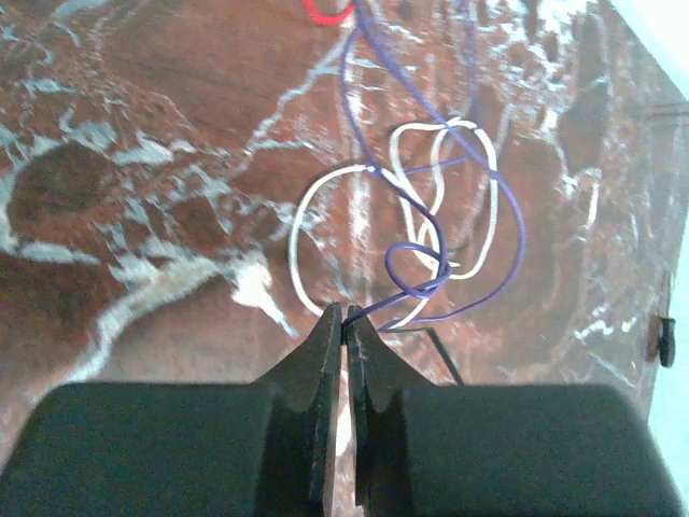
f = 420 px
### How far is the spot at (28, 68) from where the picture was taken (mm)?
Close to 106 millimeters.

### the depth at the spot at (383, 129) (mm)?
189 millimeters or so.

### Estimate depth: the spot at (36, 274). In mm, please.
That's 113 millimeters.

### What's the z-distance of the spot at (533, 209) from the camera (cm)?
Approximately 29.4 centimeters.

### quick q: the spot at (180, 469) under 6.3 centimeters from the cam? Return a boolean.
true

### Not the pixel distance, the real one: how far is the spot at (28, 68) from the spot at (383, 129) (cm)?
Approximately 12.9 centimeters.

